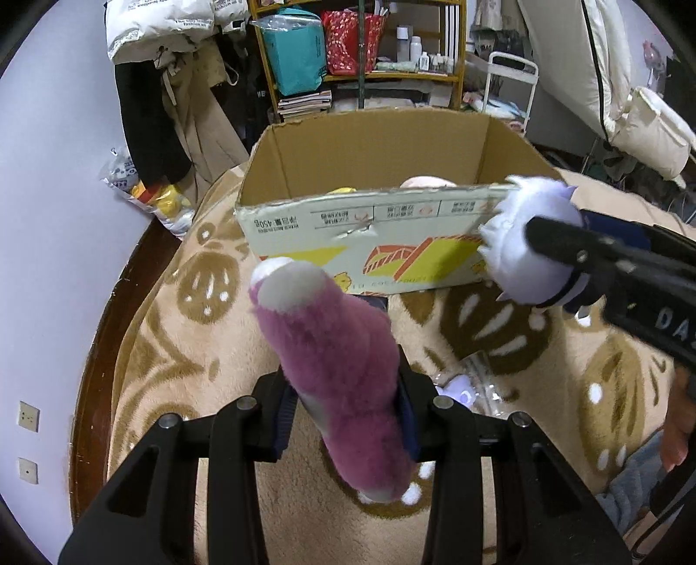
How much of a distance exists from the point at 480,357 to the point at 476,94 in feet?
3.202

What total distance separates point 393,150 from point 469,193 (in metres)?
0.148

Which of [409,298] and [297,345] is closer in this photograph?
[297,345]

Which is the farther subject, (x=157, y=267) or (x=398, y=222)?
(x=157, y=267)

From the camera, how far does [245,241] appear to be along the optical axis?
301mm

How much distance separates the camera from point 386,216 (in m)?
0.151

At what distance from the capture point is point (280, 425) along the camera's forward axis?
0.073m

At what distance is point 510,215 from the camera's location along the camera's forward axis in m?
0.119

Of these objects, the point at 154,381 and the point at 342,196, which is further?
the point at 154,381

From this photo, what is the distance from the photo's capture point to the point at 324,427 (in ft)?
0.273

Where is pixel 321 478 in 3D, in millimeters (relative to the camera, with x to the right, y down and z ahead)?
(-17, 142, 157)

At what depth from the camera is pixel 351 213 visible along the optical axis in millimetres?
147

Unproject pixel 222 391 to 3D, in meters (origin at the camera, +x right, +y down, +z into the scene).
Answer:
(-0.106, 0.094, 0.203)

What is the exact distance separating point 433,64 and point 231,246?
983mm

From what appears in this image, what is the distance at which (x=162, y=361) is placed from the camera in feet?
0.741

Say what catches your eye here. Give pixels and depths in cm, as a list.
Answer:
- cardboard box [348,226]: 15.6 cm
- pink plush toy [331,361]: 7.5 cm

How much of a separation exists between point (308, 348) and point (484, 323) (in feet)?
0.636

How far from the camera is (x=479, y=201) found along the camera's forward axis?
5.65 inches
